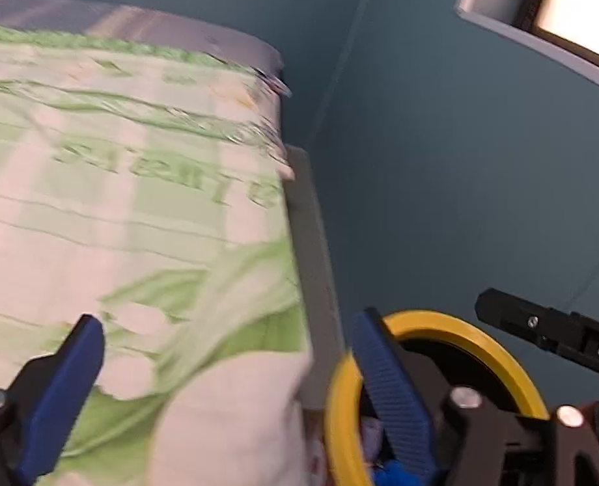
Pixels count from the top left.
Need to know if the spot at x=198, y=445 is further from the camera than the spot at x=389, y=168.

No

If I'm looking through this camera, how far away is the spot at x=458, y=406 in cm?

8.2 centimeters

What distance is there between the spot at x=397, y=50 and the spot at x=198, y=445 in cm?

119.6 centimeters

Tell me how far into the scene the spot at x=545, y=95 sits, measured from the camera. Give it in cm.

54.1 centimeters

